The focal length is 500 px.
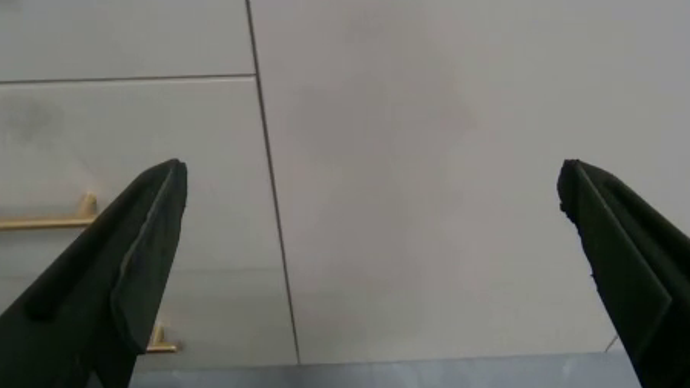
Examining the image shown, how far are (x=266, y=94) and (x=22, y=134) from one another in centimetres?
19.0

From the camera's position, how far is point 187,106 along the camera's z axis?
1.216 ft

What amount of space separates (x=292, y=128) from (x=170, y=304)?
30.3cm

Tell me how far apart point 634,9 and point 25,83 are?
42.9cm

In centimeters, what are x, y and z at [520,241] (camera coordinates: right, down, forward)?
(19.3, 5.2, 55.2)

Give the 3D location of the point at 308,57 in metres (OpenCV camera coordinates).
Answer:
(-0.025, -0.097, 0.351)

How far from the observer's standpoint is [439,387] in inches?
28.25

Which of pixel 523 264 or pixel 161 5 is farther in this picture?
pixel 523 264

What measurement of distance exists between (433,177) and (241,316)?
0.310 meters

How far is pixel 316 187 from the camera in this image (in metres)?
0.454

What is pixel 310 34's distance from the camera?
1.106 ft

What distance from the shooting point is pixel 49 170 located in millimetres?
407

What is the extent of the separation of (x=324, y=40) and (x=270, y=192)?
0.159 m

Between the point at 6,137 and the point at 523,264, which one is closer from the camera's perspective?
the point at 6,137

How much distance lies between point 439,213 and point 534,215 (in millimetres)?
103

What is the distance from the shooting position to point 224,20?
323 millimetres

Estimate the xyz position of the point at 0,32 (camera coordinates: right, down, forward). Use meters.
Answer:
(-0.222, -0.104, 0.315)

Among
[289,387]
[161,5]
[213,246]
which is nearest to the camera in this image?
[161,5]

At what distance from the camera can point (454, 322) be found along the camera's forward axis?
0.692 metres

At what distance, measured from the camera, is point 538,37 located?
35.4 cm

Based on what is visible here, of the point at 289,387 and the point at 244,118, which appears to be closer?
the point at 244,118

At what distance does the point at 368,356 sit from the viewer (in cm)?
74.7

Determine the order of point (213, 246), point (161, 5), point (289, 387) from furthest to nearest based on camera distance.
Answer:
point (289, 387) > point (213, 246) > point (161, 5)
